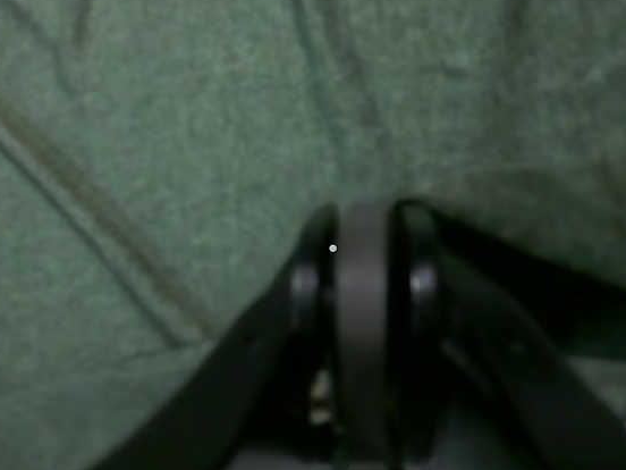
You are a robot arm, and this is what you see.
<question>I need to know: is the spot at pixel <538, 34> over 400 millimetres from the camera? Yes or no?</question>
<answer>No</answer>
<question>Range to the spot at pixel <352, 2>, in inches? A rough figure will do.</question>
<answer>Around 9 inches</answer>
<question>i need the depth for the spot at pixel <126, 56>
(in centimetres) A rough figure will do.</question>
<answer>Around 30 centimetres</answer>
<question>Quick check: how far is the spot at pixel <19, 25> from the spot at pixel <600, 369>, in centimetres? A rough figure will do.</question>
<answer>Around 33 centimetres</answer>
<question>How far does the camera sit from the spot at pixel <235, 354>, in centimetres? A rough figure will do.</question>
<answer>Around 8 centimetres</answer>
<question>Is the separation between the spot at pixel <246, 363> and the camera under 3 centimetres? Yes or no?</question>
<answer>No</answer>
